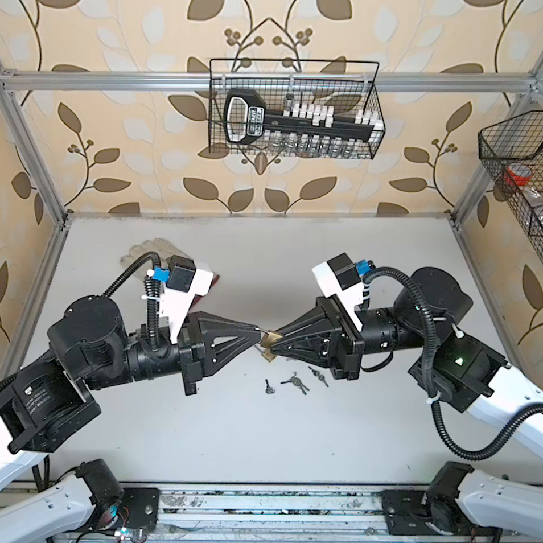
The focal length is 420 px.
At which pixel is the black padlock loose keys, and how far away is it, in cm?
(296, 381), 90.8 cm
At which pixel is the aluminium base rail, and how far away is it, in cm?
(201, 528), 73.9 cm
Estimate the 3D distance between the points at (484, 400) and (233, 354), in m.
0.286
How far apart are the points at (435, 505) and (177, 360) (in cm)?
50.6
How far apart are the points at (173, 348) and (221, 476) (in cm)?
41.1
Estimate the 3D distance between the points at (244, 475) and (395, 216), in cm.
85.9
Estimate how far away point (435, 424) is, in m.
0.491
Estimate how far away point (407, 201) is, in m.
1.226
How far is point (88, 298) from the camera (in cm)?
43.1
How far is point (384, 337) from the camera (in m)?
0.517
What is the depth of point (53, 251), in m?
1.213
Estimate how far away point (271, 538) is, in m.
0.729
